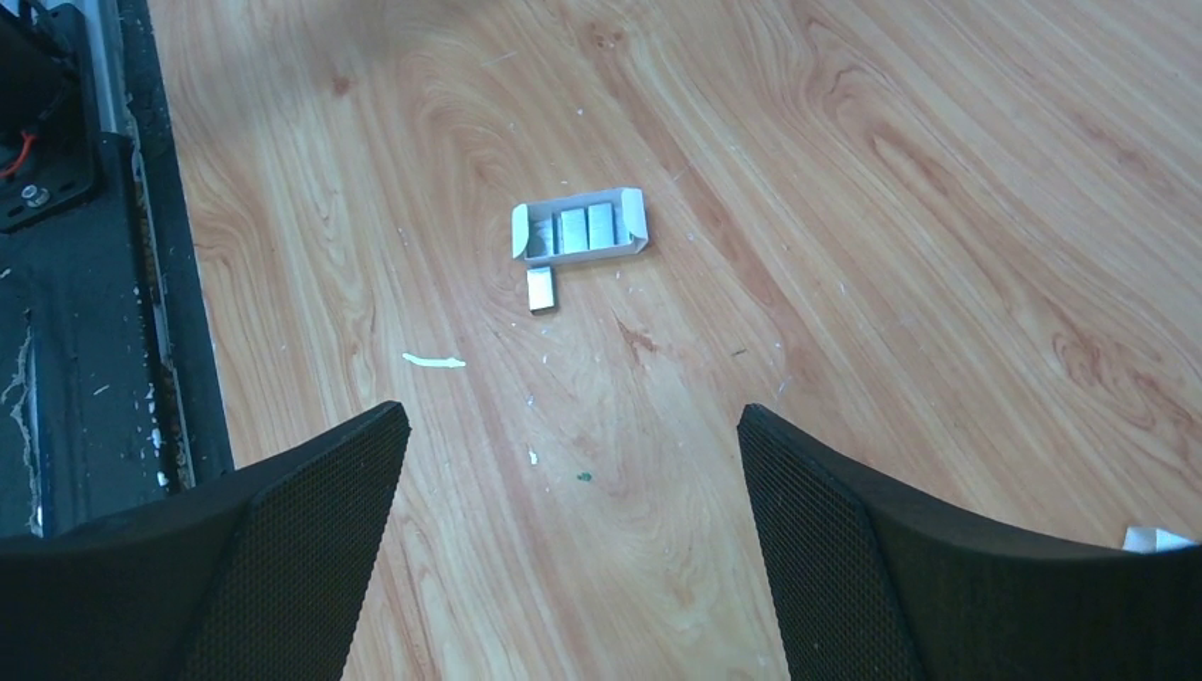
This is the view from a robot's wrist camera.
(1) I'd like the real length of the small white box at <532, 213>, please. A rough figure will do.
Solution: 64 mm
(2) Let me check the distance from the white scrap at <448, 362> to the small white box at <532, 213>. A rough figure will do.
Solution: 85 mm
